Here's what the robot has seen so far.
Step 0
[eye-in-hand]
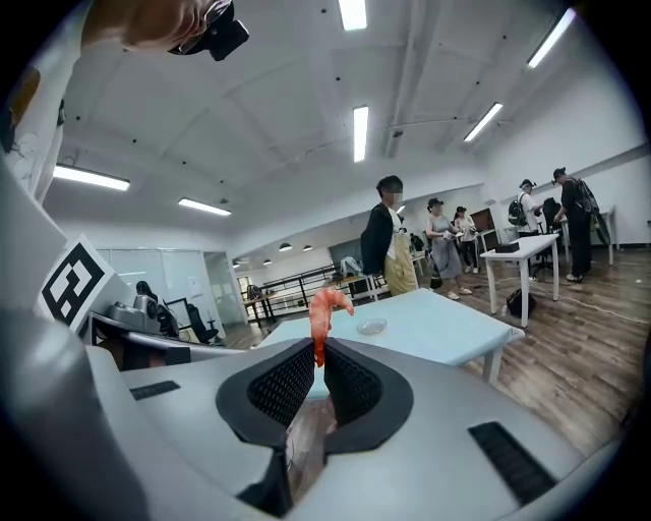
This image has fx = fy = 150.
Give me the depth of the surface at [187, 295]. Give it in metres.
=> approximately 2.59 m
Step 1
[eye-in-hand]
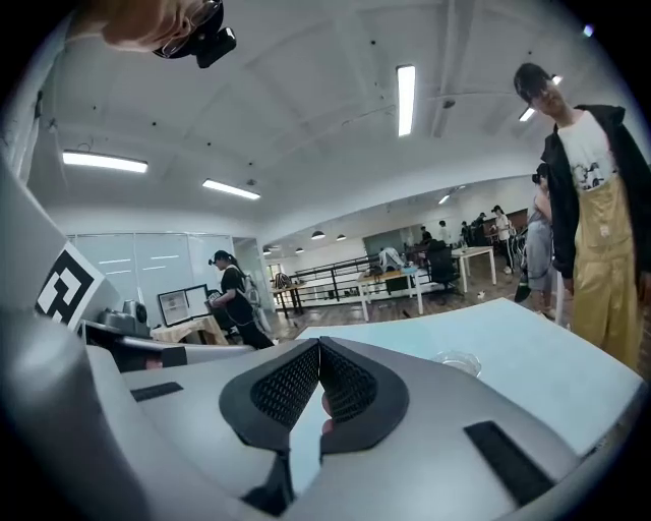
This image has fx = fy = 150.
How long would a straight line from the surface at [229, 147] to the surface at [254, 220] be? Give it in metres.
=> approximately 2.21 m
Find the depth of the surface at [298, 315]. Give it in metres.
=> approximately 3.50 m
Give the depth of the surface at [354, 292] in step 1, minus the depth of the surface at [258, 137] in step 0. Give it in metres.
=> 1.97 m
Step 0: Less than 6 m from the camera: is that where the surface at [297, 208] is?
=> yes
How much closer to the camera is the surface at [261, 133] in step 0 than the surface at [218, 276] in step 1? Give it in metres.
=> 0.76 m
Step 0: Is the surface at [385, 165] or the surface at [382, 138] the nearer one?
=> the surface at [382, 138]
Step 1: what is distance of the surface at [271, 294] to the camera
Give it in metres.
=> approximately 4.08 m
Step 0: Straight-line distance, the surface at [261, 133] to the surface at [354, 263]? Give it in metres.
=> approximately 2.91 m
